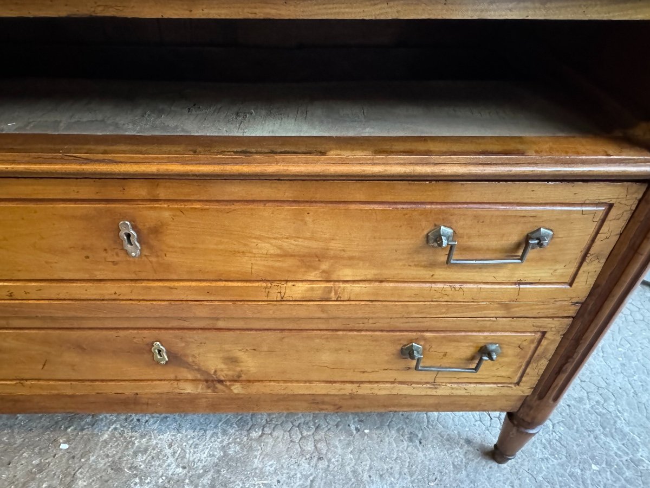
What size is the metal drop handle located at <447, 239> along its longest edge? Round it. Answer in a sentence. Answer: The maximum extent of the metal drop handle located at <447, 239> is roughly 16 cm.
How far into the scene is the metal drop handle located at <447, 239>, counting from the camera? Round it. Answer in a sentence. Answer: The depth of the metal drop handle located at <447, 239> is 78 cm.
